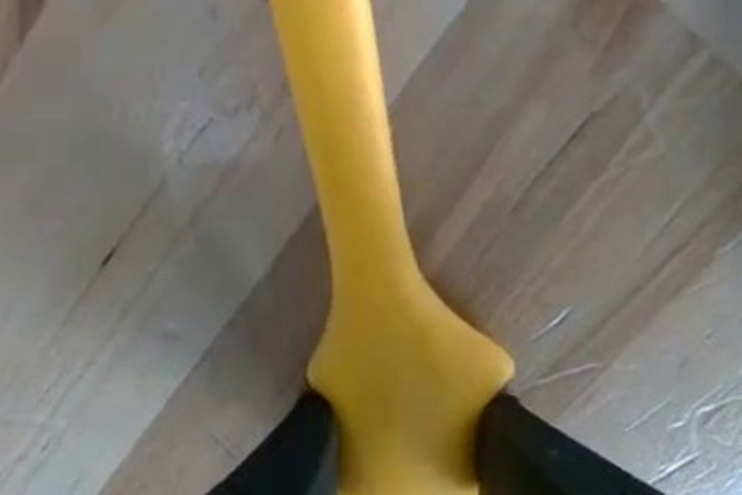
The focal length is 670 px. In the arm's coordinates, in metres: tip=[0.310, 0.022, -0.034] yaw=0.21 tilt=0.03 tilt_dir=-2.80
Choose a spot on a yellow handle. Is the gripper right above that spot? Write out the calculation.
Yellow handle: at (406, 369)
Where the gripper would land: (411, 417)
Offset right in the image ≈ -0.003 m
Offset up in the image ≈ 0.019 m
Image right, in the arm's axes = (cos(yaw), sin(yaw)) = (cos(0.21), sin(0.21)) = (0.978, 0.208)
Image up, in the arm's axes = (-sin(yaw), cos(yaw)) = (-0.208, 0.978)
Move = offset right · image right + offset up · image up = -0.003 · (0.978, 0.208) + 0.019 · (-0.208, 0.978) = (-0.007, 0.018) m
Goal = tip + move = (0.310, 0.022) + (-0.007, 0.018) = (0.303, 0.040) m
Length of the move = √((-0.007)² + 0.018²) = 0.019 m
Lined up (within 0.02 m)? 0.019 < 0.02, so yes
